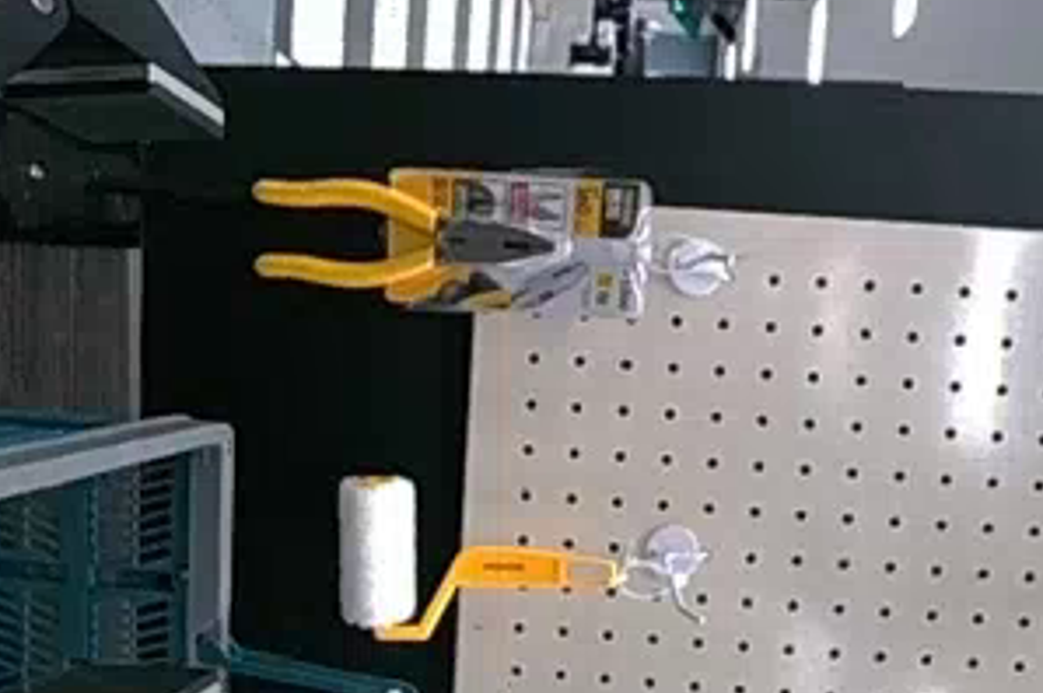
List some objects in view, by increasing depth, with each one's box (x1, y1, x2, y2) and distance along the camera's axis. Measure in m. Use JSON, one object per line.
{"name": "yellow handled pliers", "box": [252, 178, 556, 298], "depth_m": 0.388}
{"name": "yellow paint roller", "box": [340, 476, 623, 640], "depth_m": 0.422}
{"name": "white pegboard hook", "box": [651, 234, 735, 298], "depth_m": 0.461}
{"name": "white pegboard hook", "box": [620, 525, 710, 623], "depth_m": 0.478}

